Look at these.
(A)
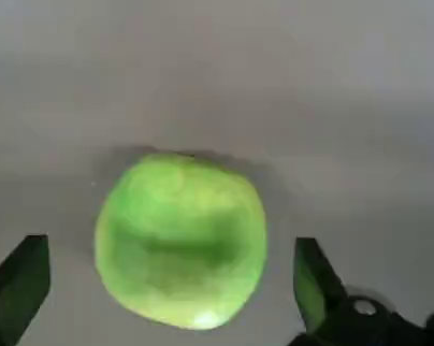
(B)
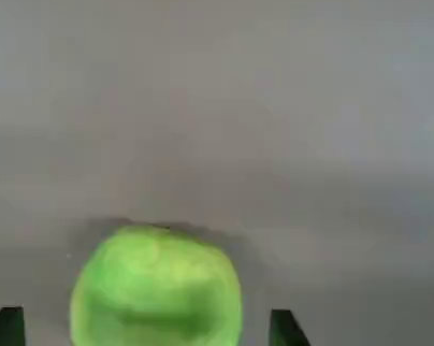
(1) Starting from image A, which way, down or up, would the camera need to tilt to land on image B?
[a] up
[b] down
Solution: [a]
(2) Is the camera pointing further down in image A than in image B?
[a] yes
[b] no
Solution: [a]
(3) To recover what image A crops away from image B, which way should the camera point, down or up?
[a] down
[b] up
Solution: [b]
